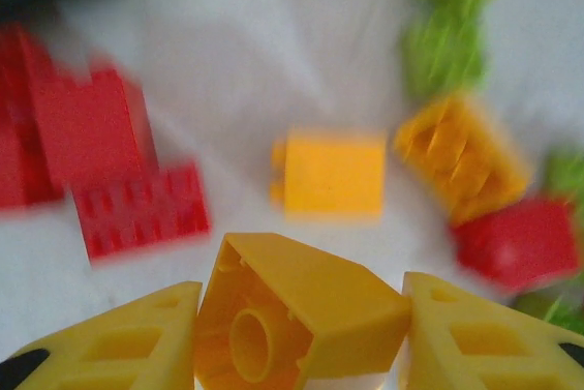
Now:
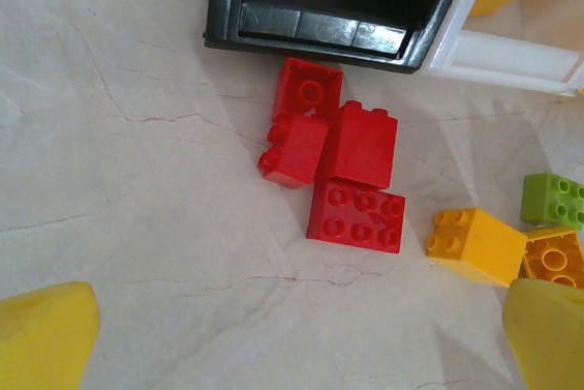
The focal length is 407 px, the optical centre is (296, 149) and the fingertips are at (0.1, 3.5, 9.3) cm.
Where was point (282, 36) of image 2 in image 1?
out of view
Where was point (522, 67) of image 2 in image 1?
out of view
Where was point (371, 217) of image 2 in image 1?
[153, 207]
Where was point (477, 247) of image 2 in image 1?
[302, 193]
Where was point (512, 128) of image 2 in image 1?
out of view
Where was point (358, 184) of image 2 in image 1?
[105, 180]
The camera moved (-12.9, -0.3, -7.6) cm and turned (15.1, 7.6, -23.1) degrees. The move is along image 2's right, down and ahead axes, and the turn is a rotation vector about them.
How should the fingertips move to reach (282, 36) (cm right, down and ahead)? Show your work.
In image 1: out of view, so can't triangulate
Depth ≈ 20.7 cm
Right of the camera = (x − centre x) × depth ÷ focal length = (282 − 296) × 20.7 ÷ 407 = -0.7 cm
Down from the camera = (y − centre y) × depth ÷ focal length = (36 − 149) × 20.7 ÷ 407 = -5.7 cm
Offset = (right, down, depth) − fingertips = (-0.7, -5.7, 20.7) − (0.1, 3.5, 9.3) = (-0.8, -9.2, 11.4) cm
Between the fingers? no
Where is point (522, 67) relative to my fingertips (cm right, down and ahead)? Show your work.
In image 1: out of view, so can't triangulate
Depth ≈ 24.4 cm
Right of the camera ≈ 13.7 cm
Down from the camera ≈ -4.9 cm
Offset = (right, down, depth) − fingertips = (13.7, -4.9, 24.4) − (0.1, 3.5, 9.3) = (13.6, -8.4, 15.1) cm
Between the fingers? no
